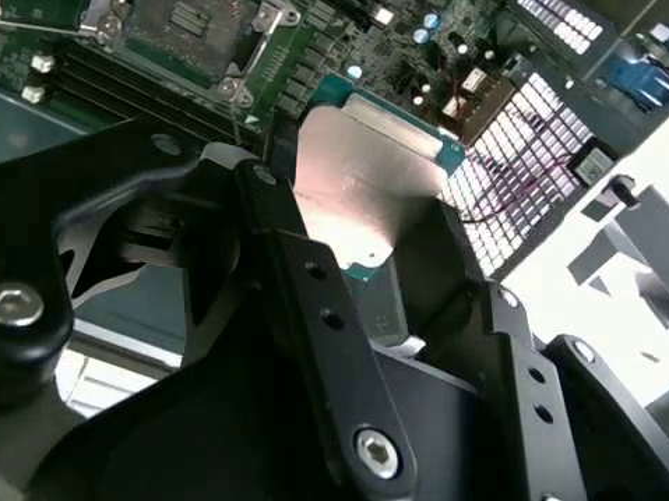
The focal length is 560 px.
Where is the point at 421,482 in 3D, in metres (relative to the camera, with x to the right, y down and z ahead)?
(0.011, 0.029, 0.071)

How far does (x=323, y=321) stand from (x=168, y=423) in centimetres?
2.5

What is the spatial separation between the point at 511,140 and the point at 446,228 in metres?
0.15

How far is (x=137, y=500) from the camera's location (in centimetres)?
5.4

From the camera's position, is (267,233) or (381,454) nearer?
(381,454)

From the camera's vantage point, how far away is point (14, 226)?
0.232ft

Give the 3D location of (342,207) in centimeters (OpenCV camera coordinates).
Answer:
(0.2, -1.2, 15.1)

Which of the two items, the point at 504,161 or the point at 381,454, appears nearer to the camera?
the point at 381,454

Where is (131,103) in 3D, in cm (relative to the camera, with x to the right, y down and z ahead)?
(-11.9, -8.6, 31.7)

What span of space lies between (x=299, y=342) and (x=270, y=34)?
257mm

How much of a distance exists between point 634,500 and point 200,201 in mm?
88

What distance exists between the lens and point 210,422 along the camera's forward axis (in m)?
0.07

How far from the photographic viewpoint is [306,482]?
6.3 centimetres

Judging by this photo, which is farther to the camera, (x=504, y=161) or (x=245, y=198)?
(x=504, y=161)

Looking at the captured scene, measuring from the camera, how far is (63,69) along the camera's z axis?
11.80 inches

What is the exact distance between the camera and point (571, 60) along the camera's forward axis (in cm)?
22.1

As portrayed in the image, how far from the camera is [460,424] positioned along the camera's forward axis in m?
0.08

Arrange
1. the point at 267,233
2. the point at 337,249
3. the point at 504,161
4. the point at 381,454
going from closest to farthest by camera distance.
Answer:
1. the point at 381,454
2. the point at 267,233
3. the point at 337,249
4. the point at 504,161

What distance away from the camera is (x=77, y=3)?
11.15 inches

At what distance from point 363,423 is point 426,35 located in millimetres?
269

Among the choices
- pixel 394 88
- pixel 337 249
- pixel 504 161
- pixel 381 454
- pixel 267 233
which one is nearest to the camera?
pixel 381 454

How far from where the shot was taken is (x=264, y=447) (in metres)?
0.07
